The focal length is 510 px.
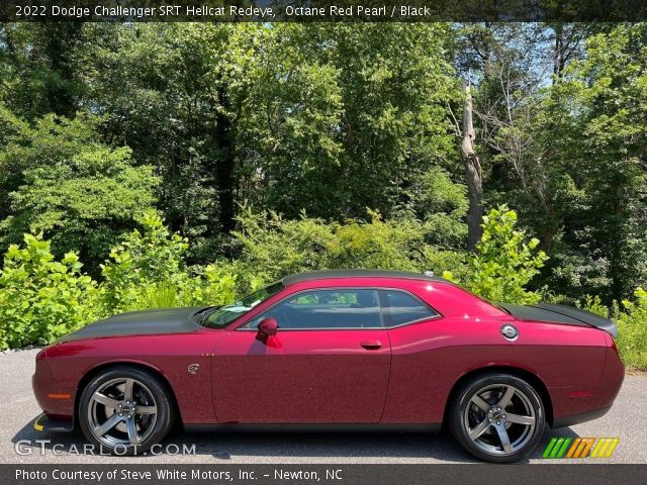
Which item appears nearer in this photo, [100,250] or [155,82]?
[100,250]

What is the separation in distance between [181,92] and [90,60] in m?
3.59

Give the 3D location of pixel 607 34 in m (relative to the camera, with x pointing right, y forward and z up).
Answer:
(10.94, 19.81, 8.01)

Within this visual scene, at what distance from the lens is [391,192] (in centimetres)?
1995

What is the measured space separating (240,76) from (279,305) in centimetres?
1763

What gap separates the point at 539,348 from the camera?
3889 millimetres

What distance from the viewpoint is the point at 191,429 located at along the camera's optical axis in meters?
3.91

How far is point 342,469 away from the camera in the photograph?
3699 millimetres

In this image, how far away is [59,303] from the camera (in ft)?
23.2

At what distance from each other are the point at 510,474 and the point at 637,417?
6.35 ft

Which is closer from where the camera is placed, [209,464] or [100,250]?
[209,464]

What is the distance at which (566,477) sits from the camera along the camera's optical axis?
363cm

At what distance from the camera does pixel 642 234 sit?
18.4 metres

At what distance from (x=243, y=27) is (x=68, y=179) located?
8.45 meters

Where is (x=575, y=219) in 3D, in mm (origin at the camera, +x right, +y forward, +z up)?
(9637, 19625, 869)

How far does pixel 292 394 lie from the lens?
12.6ft

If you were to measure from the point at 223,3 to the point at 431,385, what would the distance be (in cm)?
2006

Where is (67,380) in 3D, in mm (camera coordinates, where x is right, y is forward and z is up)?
(-1945, 3898, -1047)

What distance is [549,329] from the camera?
4.01 m

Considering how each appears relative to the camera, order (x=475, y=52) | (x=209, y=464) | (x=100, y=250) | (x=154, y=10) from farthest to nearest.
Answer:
(x=475, y=52) → (x=154, y=10) → (x=100, y=250) → (x=209, y=464)

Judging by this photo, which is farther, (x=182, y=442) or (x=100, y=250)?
(x=100, y=250)

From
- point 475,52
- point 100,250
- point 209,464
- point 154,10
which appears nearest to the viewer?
point 209,464

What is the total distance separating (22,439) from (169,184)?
1861 cm
